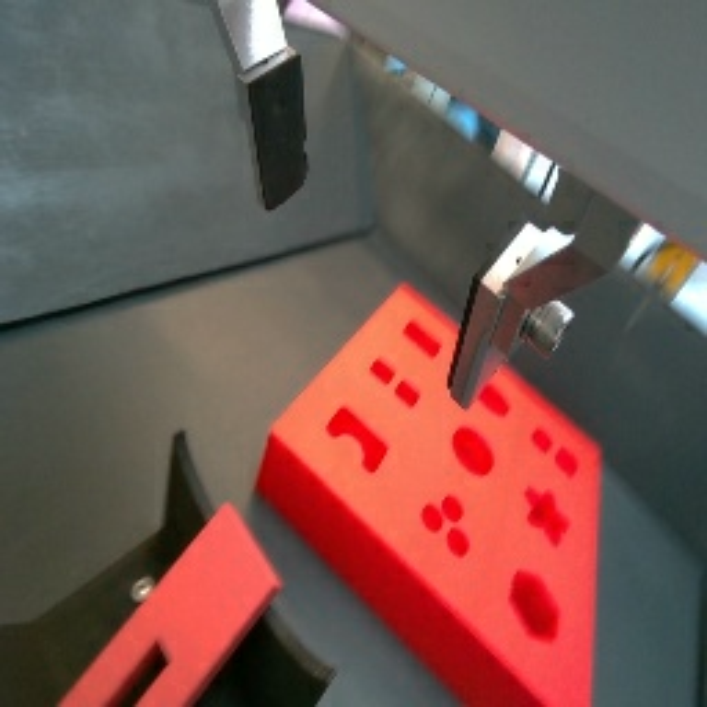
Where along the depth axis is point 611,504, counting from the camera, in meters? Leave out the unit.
0.461
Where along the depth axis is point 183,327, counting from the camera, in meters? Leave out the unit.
0.379
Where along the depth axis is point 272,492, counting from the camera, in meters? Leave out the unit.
0.305
